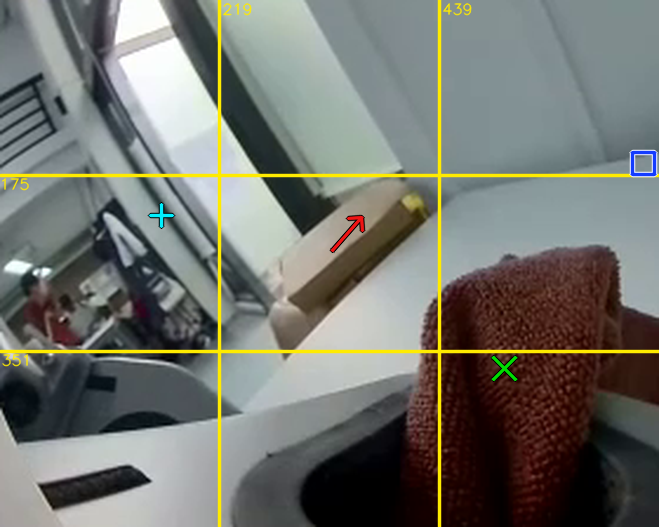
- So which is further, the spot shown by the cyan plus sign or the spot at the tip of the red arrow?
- The spot shown by the cyan plus sign.
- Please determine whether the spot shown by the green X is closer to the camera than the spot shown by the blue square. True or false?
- True.
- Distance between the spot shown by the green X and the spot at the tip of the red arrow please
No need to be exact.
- 0.6 metres.
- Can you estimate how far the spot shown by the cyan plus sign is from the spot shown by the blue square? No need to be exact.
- 4.0 metres.
